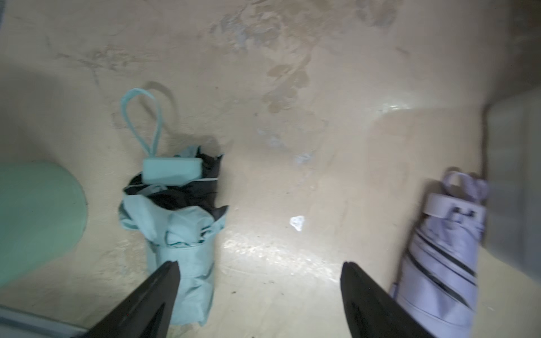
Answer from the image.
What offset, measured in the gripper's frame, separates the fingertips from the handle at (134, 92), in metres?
left by 0.138, up by 0.061, forward by 0.153
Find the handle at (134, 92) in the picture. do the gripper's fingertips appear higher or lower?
lower
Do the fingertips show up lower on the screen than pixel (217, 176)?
yes
